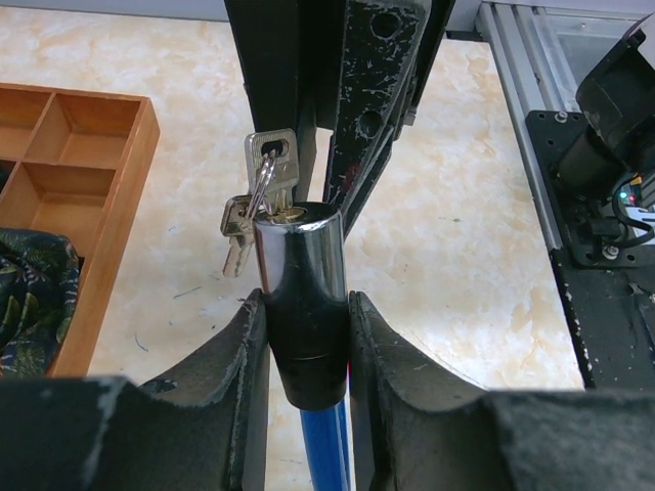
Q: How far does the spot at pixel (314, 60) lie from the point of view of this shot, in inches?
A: 5.7
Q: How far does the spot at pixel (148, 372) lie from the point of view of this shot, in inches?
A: 13.2
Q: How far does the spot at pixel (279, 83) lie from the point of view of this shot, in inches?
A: 5.5
